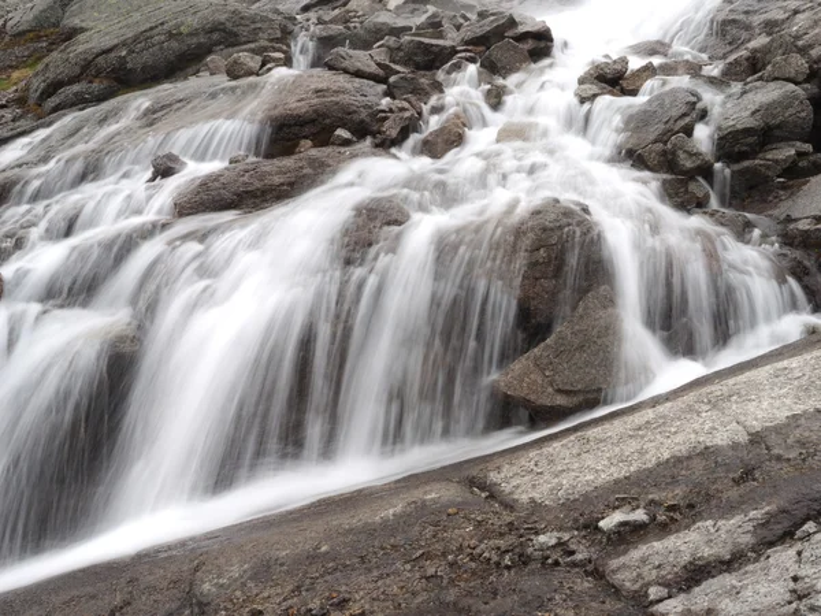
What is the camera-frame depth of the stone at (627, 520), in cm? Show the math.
Edges: (597, 525), (650, 516)
Actual size parallel to the image plane ≈ 29.7 cm
Size in the image = sqrt((650 - 597)^2 + (525 - 516)^2) = 54 px
Focal length ≈ 690 px
Depth = focal length * actual size / size in the image = 690 * 29.7 / 54 = 379.5 cm
